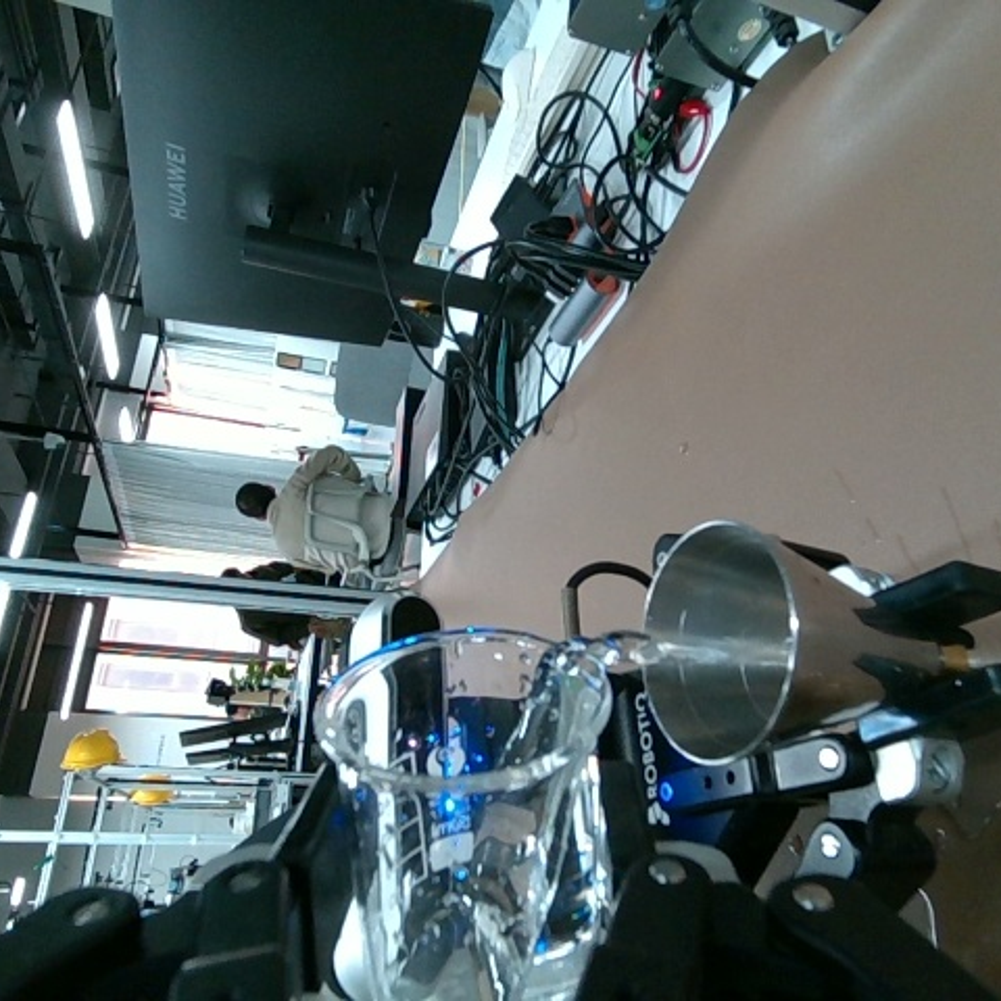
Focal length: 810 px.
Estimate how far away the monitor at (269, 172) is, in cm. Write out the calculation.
True size ≈ 32.2 cm
Edges: (130, 172), (443, 172)
Apparent size = 443 − 130 = 313 px
Distance = focal length × true size ÷ apparent size = 810 × 32.2 ÷ 313 = 83.3 cm
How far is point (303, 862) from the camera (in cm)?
12.1
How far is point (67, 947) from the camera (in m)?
0.098
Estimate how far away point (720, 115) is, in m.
0.571
